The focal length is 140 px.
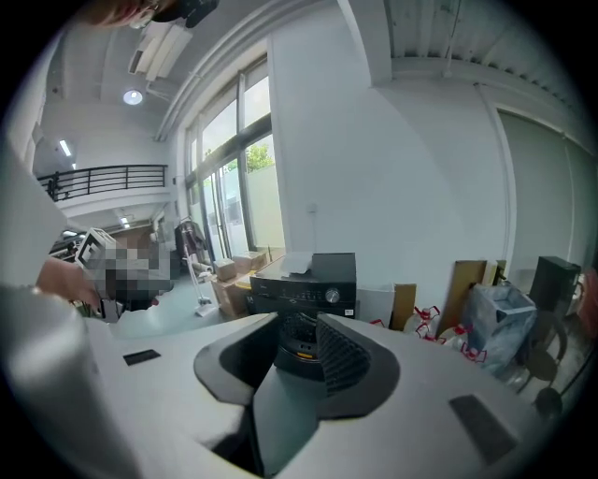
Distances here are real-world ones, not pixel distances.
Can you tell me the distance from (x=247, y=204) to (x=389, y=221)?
208.0 centimetres

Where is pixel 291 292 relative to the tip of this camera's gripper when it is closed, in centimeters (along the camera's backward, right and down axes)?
(-58.7, -2.0, 21.1)

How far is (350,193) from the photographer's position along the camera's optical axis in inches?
47.96

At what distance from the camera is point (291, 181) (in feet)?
4.90

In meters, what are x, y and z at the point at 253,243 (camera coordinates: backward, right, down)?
(-2.378, -0.752, 0.056)

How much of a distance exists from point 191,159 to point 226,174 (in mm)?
2079

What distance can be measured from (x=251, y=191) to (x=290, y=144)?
42.32 inches

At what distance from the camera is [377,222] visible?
1.15 metres

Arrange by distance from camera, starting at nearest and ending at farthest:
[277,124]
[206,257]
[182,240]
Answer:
[277,124], [182,240], [206,257]

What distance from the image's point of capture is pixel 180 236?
2.75 meters

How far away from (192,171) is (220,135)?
4.565 feet

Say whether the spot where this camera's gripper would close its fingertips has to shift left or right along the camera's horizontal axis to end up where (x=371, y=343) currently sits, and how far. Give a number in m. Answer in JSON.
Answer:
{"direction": "right", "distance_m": 0.048}

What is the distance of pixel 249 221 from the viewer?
7.617ft

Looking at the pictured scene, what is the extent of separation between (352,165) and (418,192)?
618 mm

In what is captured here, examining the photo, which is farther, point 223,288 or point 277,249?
point 277,249

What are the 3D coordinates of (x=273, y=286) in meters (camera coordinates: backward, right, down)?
(-0.737, -0.129, 0.250)

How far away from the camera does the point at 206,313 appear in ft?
5.49

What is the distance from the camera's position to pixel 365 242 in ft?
4.04

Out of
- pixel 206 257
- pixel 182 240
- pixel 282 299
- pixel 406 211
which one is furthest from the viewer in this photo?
pixel 206 257

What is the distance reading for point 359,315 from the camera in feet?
3.77

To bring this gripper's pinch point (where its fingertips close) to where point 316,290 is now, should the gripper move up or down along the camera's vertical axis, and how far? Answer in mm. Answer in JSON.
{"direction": "down", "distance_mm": 182}

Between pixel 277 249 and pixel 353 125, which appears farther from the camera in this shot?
pixel 277 249

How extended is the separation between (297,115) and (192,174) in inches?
129.41

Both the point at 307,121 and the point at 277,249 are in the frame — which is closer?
the point at 307,121

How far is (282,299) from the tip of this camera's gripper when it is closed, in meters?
0.68

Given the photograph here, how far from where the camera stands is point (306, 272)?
0.77 m

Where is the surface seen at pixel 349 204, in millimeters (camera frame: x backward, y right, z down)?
(-1240, 486, -333)
